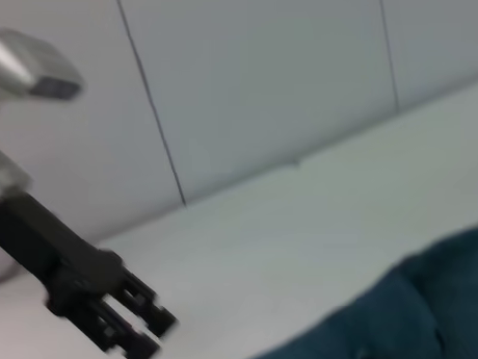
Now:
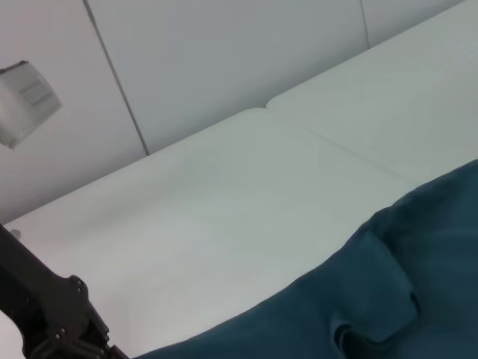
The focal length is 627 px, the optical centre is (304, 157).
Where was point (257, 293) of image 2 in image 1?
[286, 330]
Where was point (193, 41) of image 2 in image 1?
[234, 99]
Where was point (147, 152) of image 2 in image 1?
[184, 204]
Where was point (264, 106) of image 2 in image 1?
[296, 163]
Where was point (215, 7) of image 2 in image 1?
[256, 70]
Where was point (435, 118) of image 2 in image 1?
[461, 177]
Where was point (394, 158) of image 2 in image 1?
[421, 212]
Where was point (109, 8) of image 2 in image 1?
[160, 67]
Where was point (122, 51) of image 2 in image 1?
[168, 106]
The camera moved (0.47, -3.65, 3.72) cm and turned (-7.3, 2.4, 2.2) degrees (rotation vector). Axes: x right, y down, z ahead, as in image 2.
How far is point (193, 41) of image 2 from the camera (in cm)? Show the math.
In image 1: (234, 99)
Lens distortion: small
With the camera's turn undone = (234, 99) rotated by (7.3, -2.4, -2.2) degrees = (202, 20)
Shift in y = 20 - 41 = -21 px
Pixels from centre = 20 - 157 = -137 px
Depth = (focal length × move down - pixels from centre × move ahead) / shift = (627 × (-3.65) - (-137) × 3.72) / (-21) = (-2288.55 - (-509.64)) / (-21) = -1778.91 / (-21) = 84.7 cm
